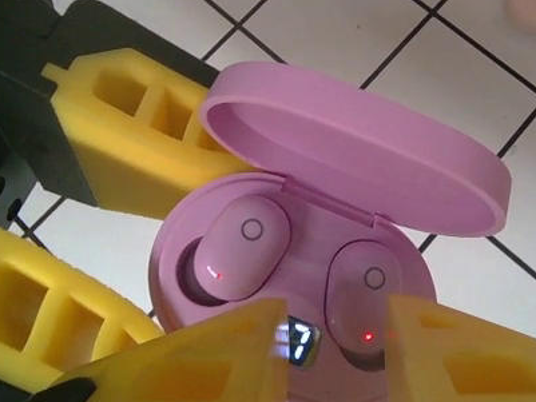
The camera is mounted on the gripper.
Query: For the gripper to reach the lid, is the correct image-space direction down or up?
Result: Up.
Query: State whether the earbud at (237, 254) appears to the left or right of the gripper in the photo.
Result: Left.
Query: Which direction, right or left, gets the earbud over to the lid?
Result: Right.
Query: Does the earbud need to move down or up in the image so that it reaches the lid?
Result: Up.
